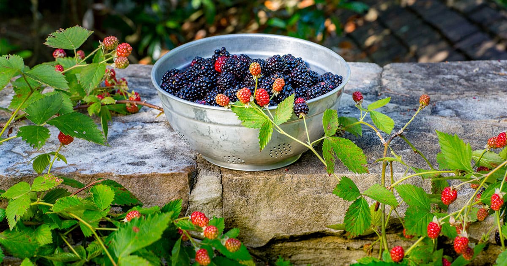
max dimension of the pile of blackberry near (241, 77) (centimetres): 23.9
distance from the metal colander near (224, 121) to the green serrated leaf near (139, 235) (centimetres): 19.0
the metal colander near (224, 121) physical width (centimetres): 23.8
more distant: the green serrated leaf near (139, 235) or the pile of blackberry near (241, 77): pile of blackberry
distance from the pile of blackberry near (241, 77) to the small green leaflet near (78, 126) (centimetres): 22.3
